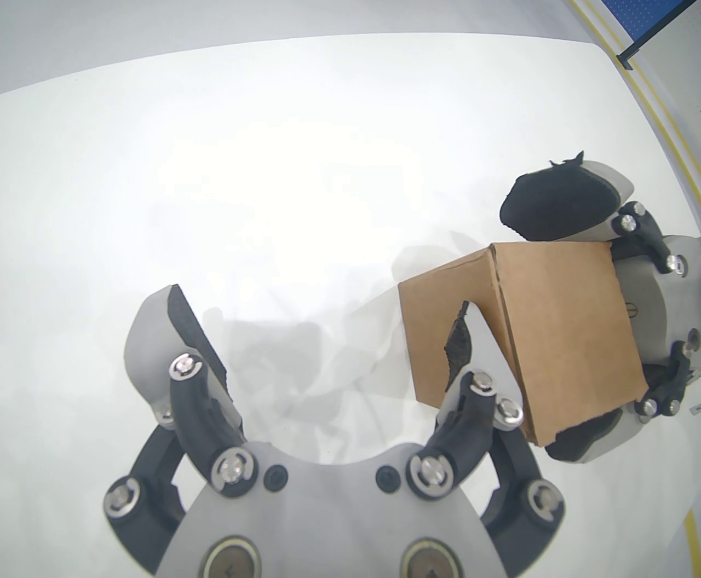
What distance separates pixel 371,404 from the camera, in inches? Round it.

6

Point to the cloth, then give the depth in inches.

no cloth in this image

